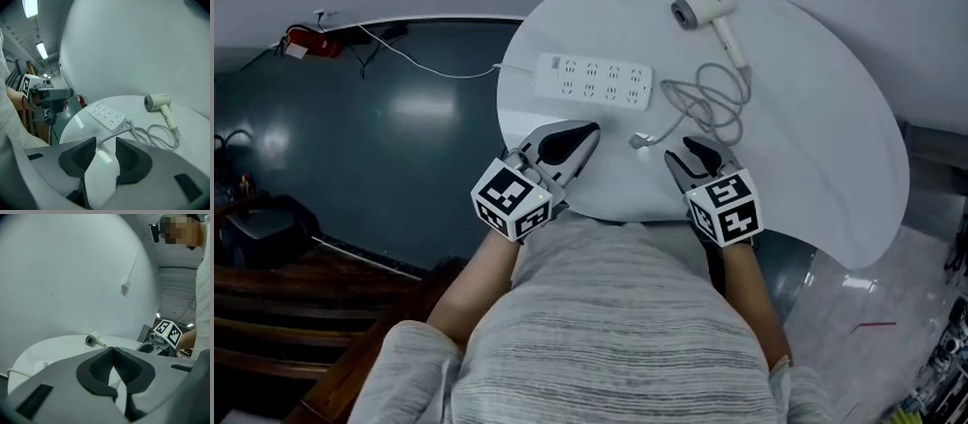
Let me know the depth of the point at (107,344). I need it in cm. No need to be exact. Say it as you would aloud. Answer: Forty-three centimetres
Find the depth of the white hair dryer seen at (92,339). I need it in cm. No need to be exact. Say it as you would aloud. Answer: Thirty-eight centimetres
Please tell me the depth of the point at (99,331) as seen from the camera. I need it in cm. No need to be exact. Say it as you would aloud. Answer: Sixty centimetres
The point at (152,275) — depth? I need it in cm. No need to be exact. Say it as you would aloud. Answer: Ninety-one centimetres
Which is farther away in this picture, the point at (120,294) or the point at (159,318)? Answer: The point at (159,318)
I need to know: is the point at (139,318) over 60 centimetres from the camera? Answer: Yes
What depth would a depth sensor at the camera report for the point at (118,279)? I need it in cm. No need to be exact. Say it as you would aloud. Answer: Fifty-four centimetres
